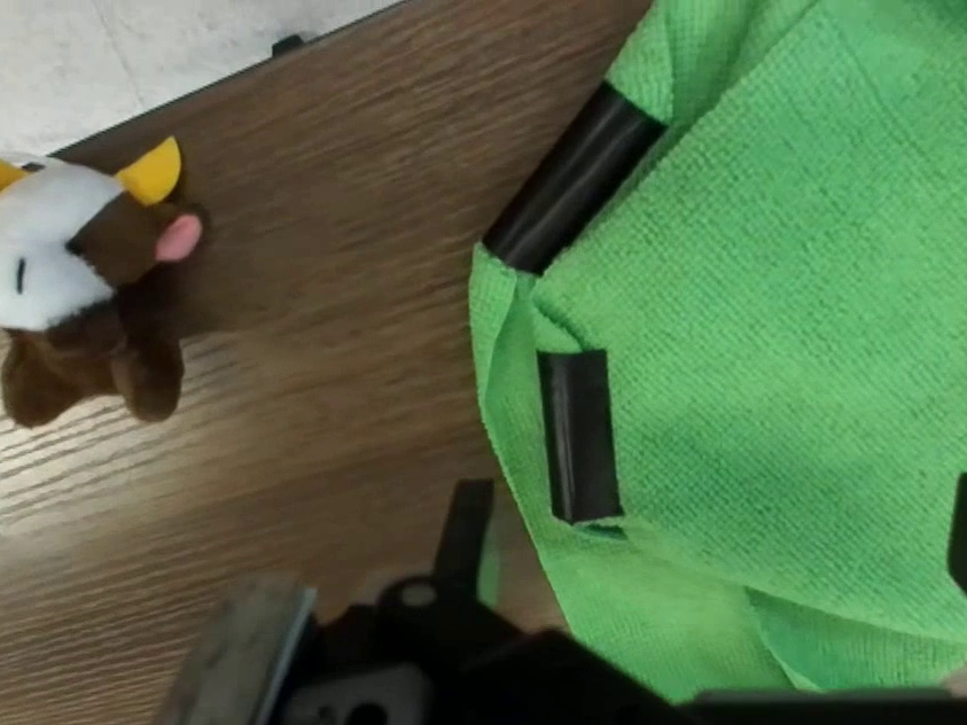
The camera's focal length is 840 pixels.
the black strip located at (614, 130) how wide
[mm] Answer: Roughly 18 millimetres.
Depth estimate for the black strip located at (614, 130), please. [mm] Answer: Roughly 194 millimetres.
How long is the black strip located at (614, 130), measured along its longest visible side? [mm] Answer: Roughly 48 millimetres.
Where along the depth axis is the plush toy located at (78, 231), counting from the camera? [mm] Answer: Roughly 197 millimetres.
